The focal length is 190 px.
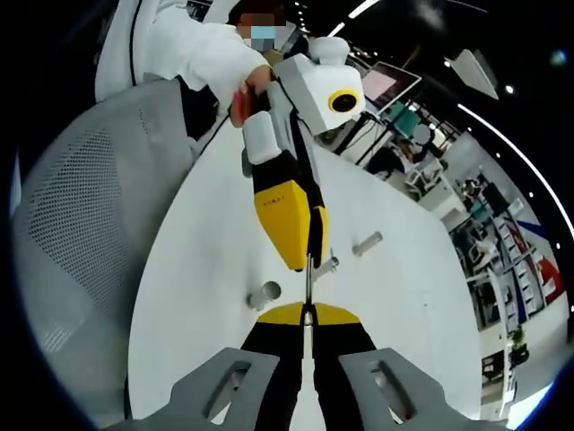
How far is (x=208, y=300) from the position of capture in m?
0.194

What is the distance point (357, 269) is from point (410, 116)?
5.718 feet

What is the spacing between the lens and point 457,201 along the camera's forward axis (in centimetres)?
245.9

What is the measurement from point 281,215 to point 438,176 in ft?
11.912

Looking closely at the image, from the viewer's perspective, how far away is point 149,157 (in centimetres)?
19.4

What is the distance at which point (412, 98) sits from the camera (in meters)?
1.290

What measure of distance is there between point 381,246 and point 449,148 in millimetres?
5681

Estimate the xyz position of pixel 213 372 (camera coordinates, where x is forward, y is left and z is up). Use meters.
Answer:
(0.043, 0.028, -0.050)

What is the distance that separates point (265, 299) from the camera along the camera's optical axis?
0.178 metres

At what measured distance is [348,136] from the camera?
0.838 metres

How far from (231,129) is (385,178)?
2.406 m

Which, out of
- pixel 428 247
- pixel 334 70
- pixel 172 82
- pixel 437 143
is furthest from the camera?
pixel 437 143

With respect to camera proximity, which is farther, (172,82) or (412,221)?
(412,221)

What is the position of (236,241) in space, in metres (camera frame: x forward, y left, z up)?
(0.261, 0.089, -0.031)

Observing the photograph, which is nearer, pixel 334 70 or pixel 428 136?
pixel 334 70

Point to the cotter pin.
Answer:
(307, 283)

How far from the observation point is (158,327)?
14.2 cm

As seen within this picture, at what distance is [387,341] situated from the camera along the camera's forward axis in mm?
268
